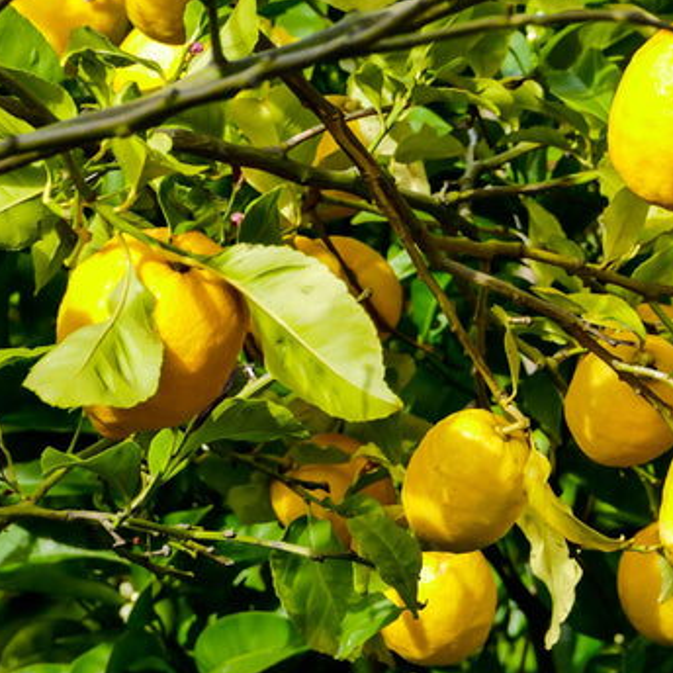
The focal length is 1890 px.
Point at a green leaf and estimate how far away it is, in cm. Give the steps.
Location: (312, 331)
Edge pixels: (241, 245), (380, 417)
Span in pixels = √((380 − 241)² + (417 − 245)²) = 221 px
Physical span ≈ 9.0 cm
Distance = focal length × physical span ÷ span in pixels = 1890 × 9.0 ÷ 221 = 77.0 cm
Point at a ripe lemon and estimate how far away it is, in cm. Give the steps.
Location: (177, 319)
Edge pixels: (134, 237), (192, 415)
Span in pixels = √((192 − 134)² + (415 − 237)²) = 187 px
Physical span ≈ 8.3 cm
Distance = focal length × physical span ÷ span in pixels = 1890 × 8.3 ÷ 187 = 83.9 cm
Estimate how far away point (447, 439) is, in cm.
90.0
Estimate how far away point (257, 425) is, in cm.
95.7
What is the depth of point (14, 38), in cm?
89.8
